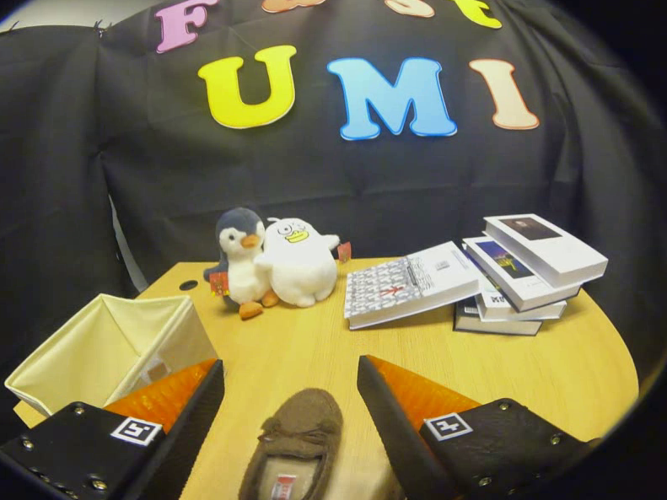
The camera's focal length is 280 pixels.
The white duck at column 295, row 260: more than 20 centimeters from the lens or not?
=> yes
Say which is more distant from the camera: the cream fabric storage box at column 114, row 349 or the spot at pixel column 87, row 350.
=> Of the cream fabric storage box at column 114, row 349 and the spot at pixel column 87, row 350, the camera is farther from the cream fabric storage box at column 114, row 349.
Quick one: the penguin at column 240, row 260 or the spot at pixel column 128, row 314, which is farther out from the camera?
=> Checking the spot at pixel column 128, row 314 against the penguin at column 240, row 260, the farther from the camera turns out to be the penguin at column 240, row 260.
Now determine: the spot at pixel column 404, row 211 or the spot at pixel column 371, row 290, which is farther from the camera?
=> Of the spot at pixel column 404, row 211 and the spot at pixel column 371, row 290, the one with the larger depth is the spot at pixel column 404, row 211.
